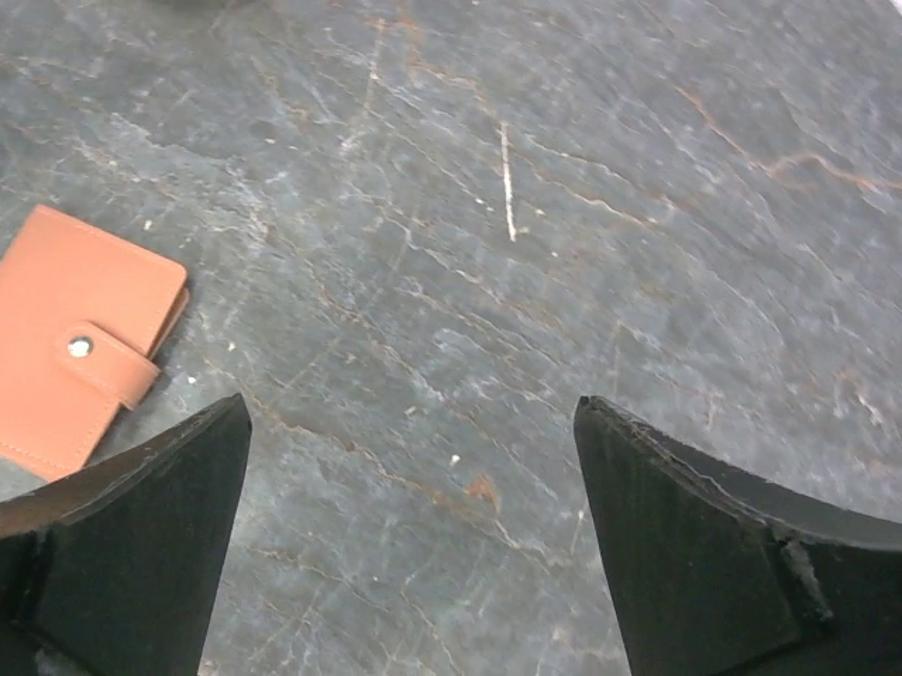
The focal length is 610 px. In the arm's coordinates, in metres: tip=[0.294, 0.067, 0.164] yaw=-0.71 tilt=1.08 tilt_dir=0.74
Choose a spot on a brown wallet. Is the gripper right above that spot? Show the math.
Brown wallet: at (35, 373)
Spot straight below the gripper: (348, 430)
Error right in the image ≈ -0.137 m
Error up in the image ≈ 0.022 m
Image right, in the arm's axes = (cos(yaw), sin(yaw)) = (cos(-0.71), sin(-0.71)) = (0.758, -0.652)
Image up, in the arm's axes = (-sin(yaw), cos(yaw)) = (0.652, 0.758)
Move = error right × image right + error up × image up = -0.137 × (0.758, -0.652) + 0.022 × (0.652, 0.758) = (-0.090, 0.106) m
New position = tip + move = (0.294, 0.067) + (-0.090, 0.106) = (0.204, 0.173) m
Length of the move = √((-0.090)² + 0.106²) = 0.139 m
Lined up (within 0.02 m)? 0.139 ≥ 0.02, so no
